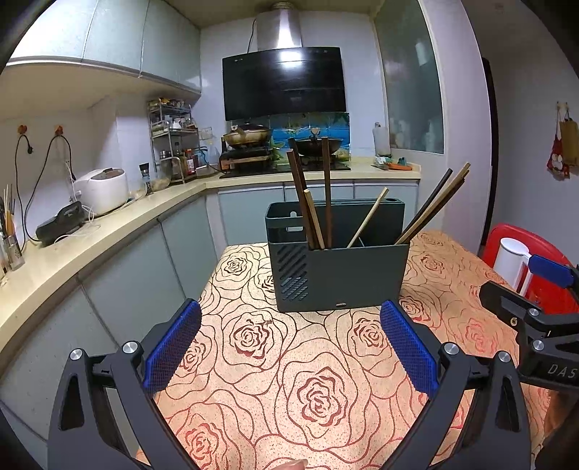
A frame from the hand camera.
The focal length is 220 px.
In this image, the depth of the black hood at (284, 83) is roughly one thousand two hundred fifty-seven millimetres.
Of the rice cooker at (103, 190) and the dark holder at (340, 253), the shallower in depth is the dark holder.
The distance from the rose-patterned tablecloth at (290, 380) to the rice cooker at (103, 190) is one thousand twenty-seven millimetres.
From the viewpoint of this photo, the counter at (109, 224) is five hundred ninety-four millimetres away.
The rose-patterned tablecloth at (290, 380) appears at a camera distance of two hundred thirty-five millimetres.
From the counter at (109, 224) to the spice rack at (172, 137) it is eight hundred eighty-six millimetres.
Measured from the camera, point (464, 299) is three hundred nine millimetres away.
The segment joining the dark holder at (340, 253) and point (337, 253) has a length of five millimetres.
